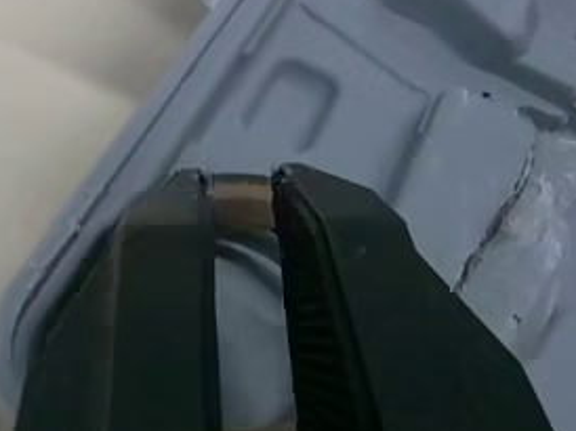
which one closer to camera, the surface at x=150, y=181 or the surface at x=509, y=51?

surface at x=150, y=181

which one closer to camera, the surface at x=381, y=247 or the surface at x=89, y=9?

surface at x=381, y=247

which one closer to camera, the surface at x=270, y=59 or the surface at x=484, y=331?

surface at x=484, y=331

